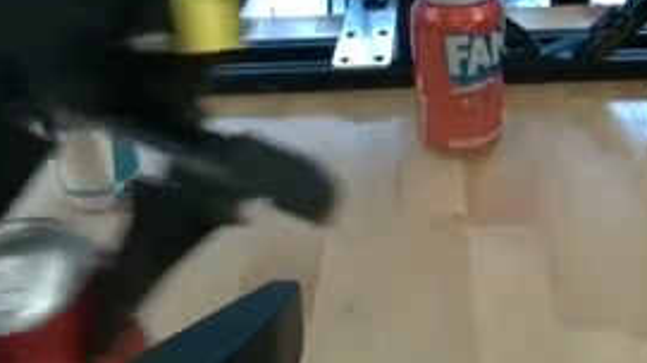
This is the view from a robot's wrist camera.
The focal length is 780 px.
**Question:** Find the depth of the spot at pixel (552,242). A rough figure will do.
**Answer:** It's roughly 48 cm from the lens.

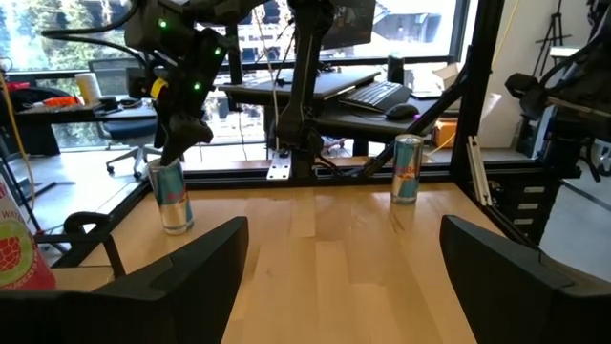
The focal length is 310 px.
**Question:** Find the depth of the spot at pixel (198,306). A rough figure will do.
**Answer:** It's roughly 7 cm from the lens.

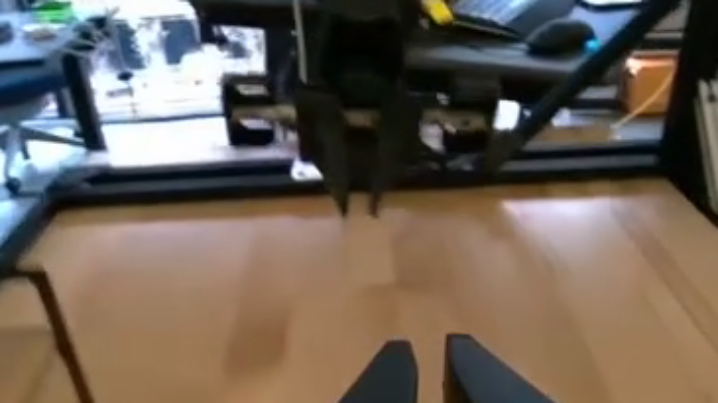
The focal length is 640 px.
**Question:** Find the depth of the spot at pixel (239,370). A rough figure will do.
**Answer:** It's roughly 48 cm from the lens.

